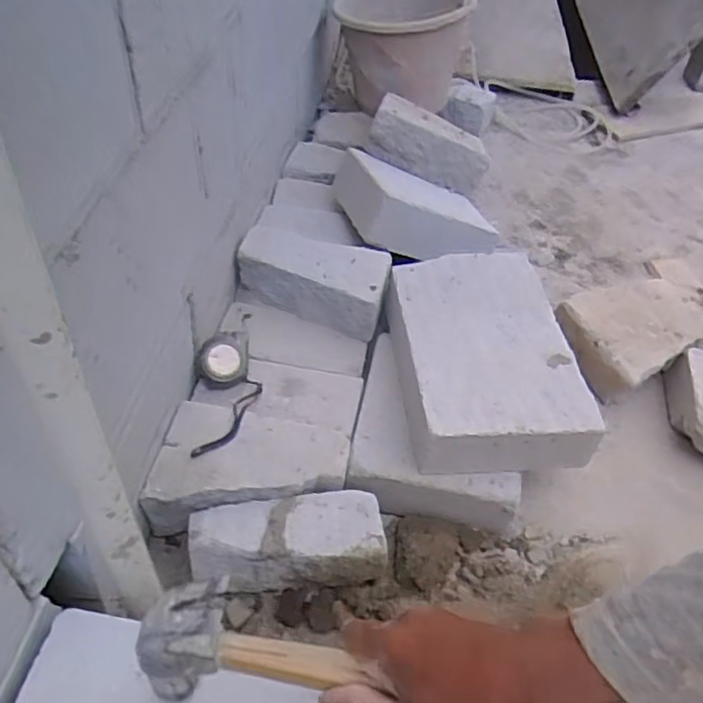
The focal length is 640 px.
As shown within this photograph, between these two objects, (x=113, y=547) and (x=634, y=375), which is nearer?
(x=113, y=547)

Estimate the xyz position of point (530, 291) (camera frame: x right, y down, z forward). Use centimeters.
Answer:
(24.1, -8.1, 85.9)

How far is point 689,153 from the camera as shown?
1.526 metres

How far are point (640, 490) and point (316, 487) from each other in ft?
1.435

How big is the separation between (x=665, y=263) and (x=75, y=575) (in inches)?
42.65

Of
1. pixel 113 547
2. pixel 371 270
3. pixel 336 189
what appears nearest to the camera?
pixel 113 547

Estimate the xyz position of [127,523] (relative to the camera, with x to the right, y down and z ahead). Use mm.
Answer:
(-156, 119, 442)

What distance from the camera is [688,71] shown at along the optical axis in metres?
1.723

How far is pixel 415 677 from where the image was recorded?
338 millimetres

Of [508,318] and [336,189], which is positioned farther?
[336,189]

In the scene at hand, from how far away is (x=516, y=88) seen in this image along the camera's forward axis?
166.1 centimetres

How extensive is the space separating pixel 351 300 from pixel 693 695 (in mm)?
606

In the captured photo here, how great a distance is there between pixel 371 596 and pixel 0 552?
0.396 m

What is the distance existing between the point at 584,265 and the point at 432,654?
3.153ft

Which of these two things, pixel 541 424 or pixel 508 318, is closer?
pixel 541 424

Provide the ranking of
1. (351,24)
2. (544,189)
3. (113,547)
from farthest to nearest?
1. (544,189)
2. (351,24)
3. (113,547)

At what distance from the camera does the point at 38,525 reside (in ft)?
1.436

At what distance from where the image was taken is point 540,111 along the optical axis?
1639 mm

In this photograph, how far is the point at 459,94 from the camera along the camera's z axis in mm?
1463

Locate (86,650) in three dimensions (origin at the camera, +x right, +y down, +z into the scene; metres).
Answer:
(-0.185, 0.208, 0.444)

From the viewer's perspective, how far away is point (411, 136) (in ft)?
3.307

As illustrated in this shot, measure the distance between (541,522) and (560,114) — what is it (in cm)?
122.8

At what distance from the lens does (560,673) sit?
31.7cm
